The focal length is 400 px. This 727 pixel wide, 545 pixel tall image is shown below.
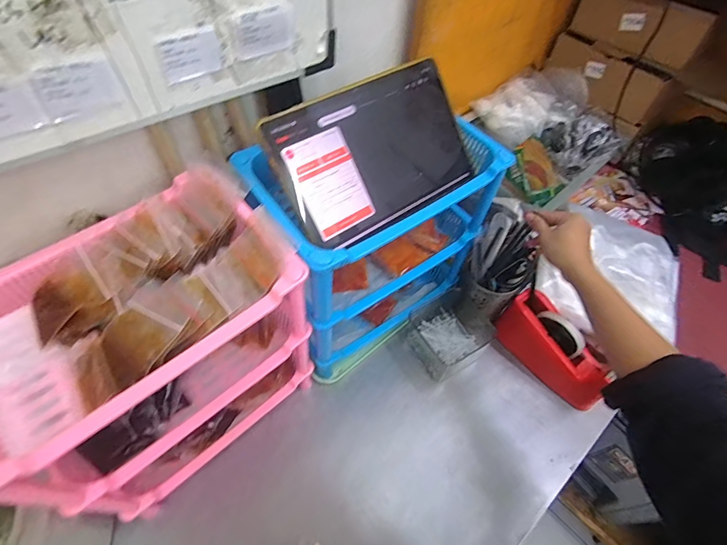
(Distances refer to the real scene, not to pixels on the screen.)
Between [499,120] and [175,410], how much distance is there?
827 millimetres

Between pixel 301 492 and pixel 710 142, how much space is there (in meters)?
1.145

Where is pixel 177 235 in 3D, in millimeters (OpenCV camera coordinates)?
(-188, -37, 400)

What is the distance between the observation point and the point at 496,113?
868 millimetres

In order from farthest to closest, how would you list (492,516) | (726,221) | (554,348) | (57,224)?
1. (726,221)
2. (554,348)
3. (492,516)
4. (57,224)

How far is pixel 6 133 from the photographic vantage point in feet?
1.107

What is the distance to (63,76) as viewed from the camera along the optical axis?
0.345 m

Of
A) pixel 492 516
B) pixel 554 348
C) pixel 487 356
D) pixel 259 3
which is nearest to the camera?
pixel 259 3

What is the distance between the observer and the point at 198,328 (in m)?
0.365

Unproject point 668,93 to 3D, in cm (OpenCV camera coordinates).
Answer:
(67.0, -39.4, 86.7)

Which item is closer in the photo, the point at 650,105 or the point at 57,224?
the point at 57,224

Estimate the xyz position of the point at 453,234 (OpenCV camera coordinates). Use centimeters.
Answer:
(15.4, -6.4, 67.7)

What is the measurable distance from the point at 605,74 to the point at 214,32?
88.7cm

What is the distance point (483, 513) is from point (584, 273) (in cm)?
37.1

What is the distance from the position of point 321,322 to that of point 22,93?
1.181 ft

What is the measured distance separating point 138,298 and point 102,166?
191 millimetres

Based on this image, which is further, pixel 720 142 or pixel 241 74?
pixel 720 142

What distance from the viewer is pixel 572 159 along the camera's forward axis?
864 millimetres

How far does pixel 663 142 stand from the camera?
3.051ft

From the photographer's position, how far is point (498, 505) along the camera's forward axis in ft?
1.897

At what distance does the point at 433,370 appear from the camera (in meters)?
0.695

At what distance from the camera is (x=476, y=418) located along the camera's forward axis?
656mm

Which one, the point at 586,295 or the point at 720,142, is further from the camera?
the point at 720,142
